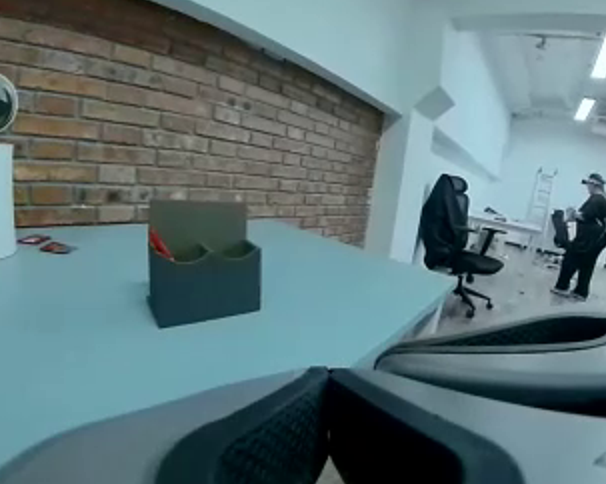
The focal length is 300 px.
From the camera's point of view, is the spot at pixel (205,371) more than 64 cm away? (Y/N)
N
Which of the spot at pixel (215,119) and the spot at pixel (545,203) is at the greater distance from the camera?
spot at pixel (545,203)
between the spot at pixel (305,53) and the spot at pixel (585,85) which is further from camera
spot at pixel (585,85)
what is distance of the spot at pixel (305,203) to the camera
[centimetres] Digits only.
139.4
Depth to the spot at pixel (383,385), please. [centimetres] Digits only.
9.2
